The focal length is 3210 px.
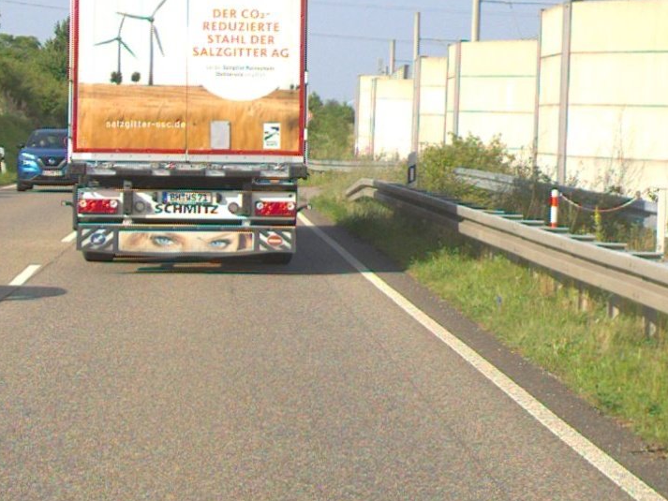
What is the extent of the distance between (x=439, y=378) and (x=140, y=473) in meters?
5.85

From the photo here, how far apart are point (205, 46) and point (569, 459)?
60.4 feet

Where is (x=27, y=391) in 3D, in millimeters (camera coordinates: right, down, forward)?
(-1742, 803, 18252)

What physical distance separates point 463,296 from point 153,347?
25.1 ft

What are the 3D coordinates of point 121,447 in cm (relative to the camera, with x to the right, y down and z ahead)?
(-101, 93, 1520)

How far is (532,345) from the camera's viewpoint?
22.6m

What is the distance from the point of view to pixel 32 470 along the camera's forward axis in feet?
46.4

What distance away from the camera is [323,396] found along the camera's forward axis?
18.3m

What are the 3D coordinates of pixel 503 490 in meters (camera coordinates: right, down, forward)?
(0.72, 1.01, 13.74)

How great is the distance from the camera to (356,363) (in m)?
20.7

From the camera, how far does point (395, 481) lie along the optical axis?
14060 mm

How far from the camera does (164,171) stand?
109 feet

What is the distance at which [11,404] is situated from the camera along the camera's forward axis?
56.8 feet

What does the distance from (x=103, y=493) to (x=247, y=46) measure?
2002cm

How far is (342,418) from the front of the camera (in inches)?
668

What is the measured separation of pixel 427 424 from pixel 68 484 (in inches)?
146

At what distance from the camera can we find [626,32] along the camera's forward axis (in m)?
61.9

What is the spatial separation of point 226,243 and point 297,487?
1966 centimetres
